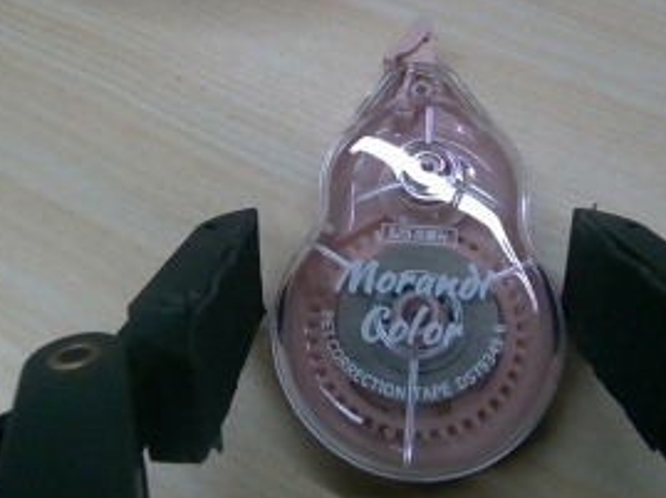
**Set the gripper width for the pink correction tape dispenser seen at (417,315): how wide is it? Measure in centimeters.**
Around 4.1 centimeters across.

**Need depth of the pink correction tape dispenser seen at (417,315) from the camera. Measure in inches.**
The camera is 3.3 inches from the pink correction tape dispenser seen at (417,315).

